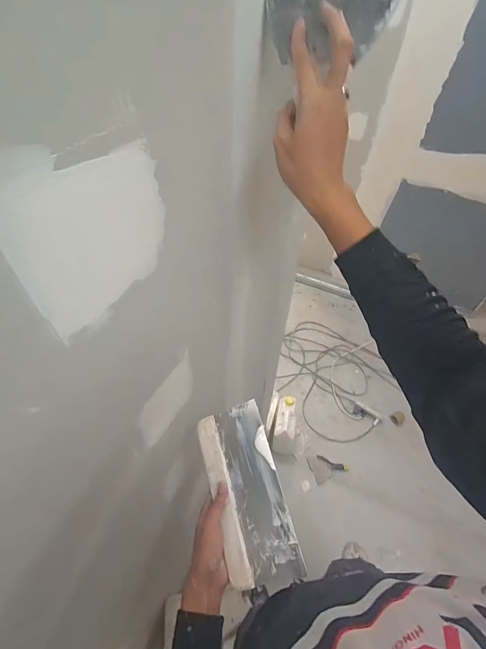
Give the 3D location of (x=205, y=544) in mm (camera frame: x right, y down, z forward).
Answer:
(-54, 322, 476)

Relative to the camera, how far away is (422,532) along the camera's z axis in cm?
140.0

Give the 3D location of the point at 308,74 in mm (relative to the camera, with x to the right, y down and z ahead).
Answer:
(70, -268, 349)

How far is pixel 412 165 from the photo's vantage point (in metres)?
1.702

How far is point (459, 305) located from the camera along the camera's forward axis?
2.088 m

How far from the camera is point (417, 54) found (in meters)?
1.393

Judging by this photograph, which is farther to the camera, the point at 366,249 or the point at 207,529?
the point at 207,529

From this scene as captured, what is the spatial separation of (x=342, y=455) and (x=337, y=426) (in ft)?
0.471

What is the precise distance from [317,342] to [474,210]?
109.5 centimetres

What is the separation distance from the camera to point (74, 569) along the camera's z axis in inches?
16.15

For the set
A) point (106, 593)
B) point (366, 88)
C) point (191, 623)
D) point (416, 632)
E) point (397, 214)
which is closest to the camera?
point (416, 632)

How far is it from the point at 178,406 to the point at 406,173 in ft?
5.908

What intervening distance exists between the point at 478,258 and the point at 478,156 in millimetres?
588

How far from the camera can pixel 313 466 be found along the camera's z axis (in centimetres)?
158.2

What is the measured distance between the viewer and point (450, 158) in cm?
157.8

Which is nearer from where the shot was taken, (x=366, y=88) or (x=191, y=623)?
(x=191, y=623)

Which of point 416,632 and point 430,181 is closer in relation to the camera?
point 416,632

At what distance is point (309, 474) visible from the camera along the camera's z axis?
5.090 feet

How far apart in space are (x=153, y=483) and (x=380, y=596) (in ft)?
1.295

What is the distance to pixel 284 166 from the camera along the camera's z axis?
37.9 cm

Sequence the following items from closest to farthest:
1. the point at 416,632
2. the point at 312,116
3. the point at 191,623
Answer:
the point at 416,632, the point at 312,116, the point at 191,623

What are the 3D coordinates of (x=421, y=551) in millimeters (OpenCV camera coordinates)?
(751, 958, 1369)

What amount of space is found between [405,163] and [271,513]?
1.856 metres
